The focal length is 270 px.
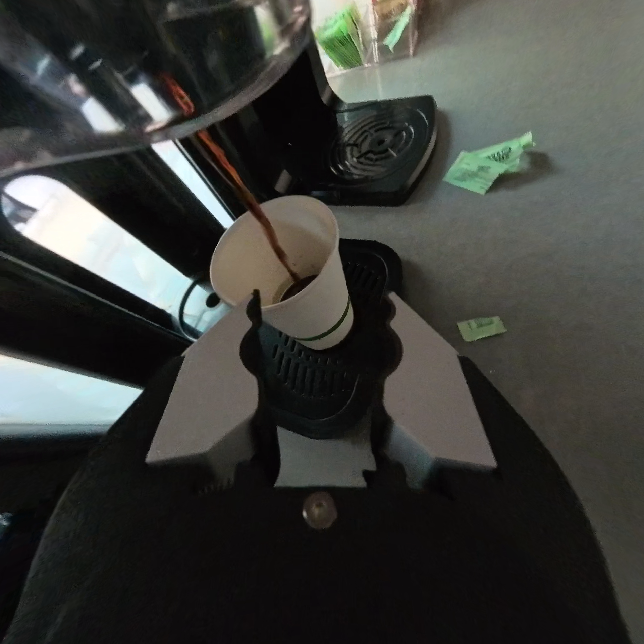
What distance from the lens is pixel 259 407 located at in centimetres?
7.1

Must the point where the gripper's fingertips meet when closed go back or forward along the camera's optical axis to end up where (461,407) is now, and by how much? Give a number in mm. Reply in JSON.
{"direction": "back", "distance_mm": 79}

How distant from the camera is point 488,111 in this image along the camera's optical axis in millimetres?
336

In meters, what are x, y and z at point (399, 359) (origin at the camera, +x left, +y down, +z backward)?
(-0.026, 0.012, -0.089)

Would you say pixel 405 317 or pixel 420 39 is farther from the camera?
pixel 420 39

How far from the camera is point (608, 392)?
193 mm

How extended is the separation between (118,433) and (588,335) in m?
0.295

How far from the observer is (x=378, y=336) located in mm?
241

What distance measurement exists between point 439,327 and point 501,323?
49mm

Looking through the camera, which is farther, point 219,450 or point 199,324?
point 199,324

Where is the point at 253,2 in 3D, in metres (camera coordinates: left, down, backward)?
(0.016, -0.073, -0.062)

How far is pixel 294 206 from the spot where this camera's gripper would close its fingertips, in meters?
0.077

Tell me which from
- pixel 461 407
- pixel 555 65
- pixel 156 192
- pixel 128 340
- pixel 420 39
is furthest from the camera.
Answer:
pixel 420 39

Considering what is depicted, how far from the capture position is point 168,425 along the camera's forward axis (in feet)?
0.224

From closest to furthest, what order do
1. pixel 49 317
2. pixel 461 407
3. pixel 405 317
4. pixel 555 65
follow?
pixel 461 407
pixel 405 317
pixel 49 317
pixel 555 65

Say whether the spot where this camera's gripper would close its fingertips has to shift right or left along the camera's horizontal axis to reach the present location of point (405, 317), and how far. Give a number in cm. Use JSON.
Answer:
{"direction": "right", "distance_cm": 3.4}

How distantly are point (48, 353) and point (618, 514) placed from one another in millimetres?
356

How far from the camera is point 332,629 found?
3.7cm

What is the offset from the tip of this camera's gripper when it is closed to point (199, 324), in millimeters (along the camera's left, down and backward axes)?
(143, 19, -163)

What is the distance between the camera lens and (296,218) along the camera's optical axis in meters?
0.196

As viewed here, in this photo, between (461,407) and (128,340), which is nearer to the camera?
(461,407)

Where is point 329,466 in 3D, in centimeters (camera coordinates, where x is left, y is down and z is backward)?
(-0.6, 12.2, -22.8)

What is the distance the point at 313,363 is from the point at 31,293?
7.32 inches

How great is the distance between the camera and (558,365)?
20.8cm

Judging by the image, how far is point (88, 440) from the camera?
0.687ft
